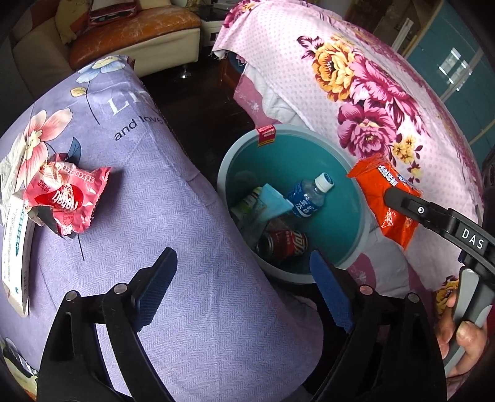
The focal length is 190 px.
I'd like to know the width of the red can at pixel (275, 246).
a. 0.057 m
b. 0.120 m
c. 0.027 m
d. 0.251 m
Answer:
a
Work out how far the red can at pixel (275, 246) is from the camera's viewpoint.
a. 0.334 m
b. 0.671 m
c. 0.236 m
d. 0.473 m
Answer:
a
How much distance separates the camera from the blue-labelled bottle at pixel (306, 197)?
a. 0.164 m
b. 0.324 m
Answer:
b
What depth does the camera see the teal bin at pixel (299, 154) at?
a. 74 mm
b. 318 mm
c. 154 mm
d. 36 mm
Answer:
b
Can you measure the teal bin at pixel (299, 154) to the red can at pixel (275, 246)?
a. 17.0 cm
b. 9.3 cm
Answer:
a
